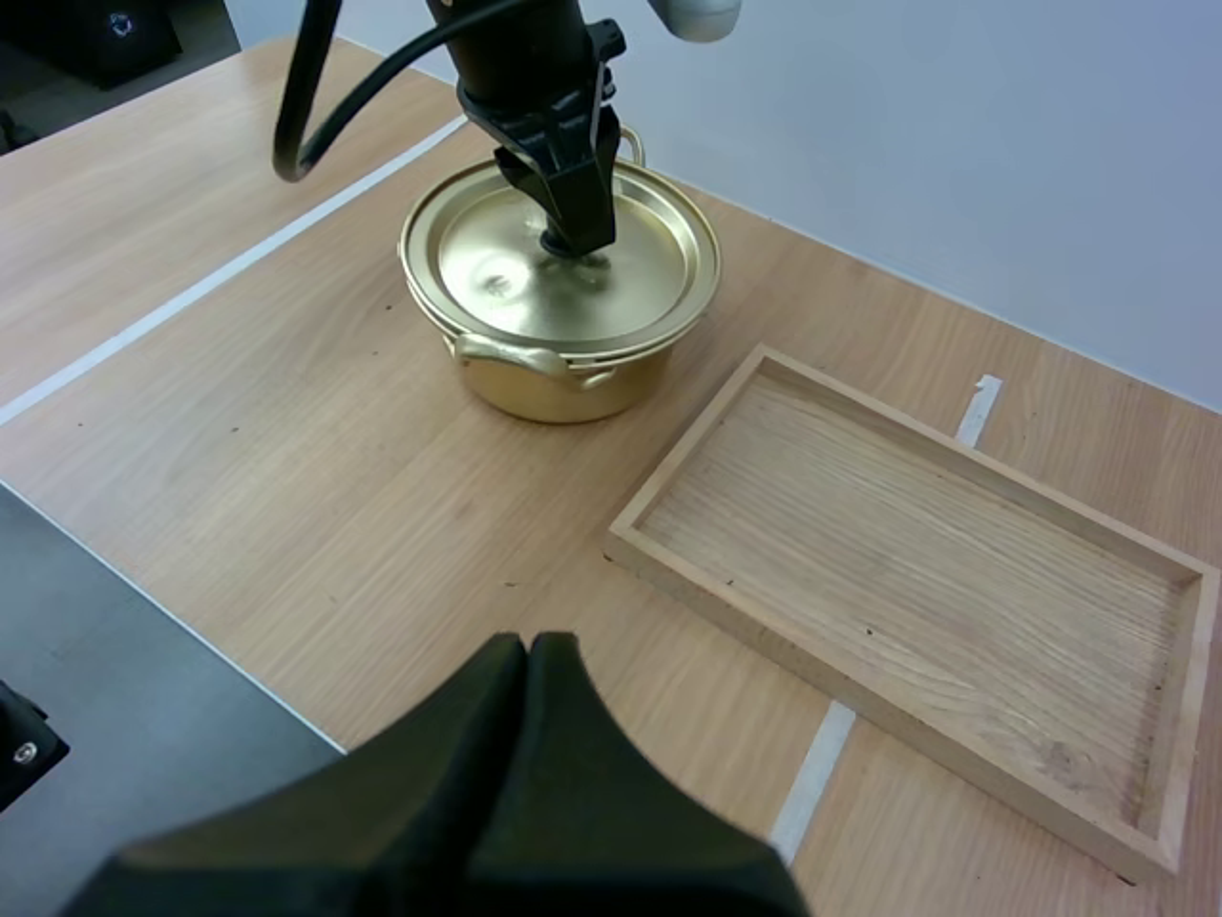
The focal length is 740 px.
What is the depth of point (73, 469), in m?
0.378
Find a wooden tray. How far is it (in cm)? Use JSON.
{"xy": [1003, 625], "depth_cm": 35.3}
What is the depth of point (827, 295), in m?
0.503
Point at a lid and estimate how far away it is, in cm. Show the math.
Location: (617, 304)
Edges: (403, 262), (718, 262)
Size in the image = 718 - 403 = 315 px
Actual size ~ 16.6 cm
Depth = focal length * actual size / size in the image = 740 * 16.6 / 315 = 39.0 cm
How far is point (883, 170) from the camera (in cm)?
47.8
